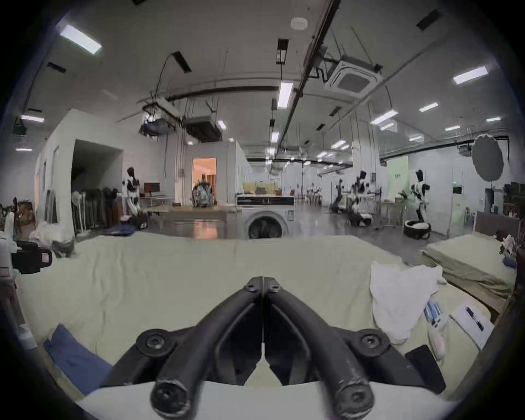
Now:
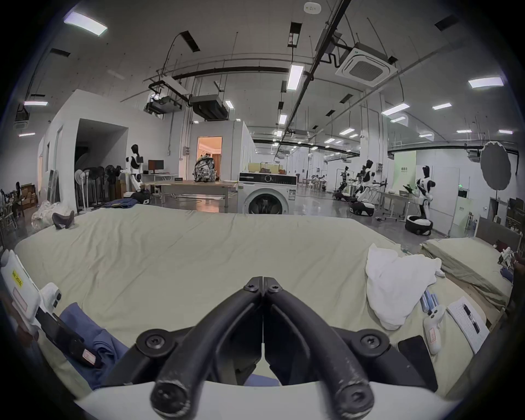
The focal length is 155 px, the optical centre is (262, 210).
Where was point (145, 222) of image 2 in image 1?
[147, 253]
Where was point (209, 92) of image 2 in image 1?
[202, 113]
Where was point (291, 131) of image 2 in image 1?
[283, 147]
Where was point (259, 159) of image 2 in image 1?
[253, 177]
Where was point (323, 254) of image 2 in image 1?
[328, 277]
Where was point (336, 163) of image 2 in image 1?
[329, 176]
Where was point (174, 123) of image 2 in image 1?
[168, 145]
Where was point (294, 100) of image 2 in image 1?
[285, 117]
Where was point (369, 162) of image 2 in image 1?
[363, 172]
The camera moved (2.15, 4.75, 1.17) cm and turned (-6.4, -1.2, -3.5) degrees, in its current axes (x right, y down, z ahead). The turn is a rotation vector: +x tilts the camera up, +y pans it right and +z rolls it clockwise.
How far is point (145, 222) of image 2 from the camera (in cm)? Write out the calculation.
Same point in image 1: (147, 253)
Lens distortion: too large to triangulate
Depth by eye ≈ 67.9 cm
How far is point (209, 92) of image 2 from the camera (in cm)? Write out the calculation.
Same point in image 1: (202, 113)
Lens distortion: too large to triangulate
Depth by eye ≈ 587.5 cm
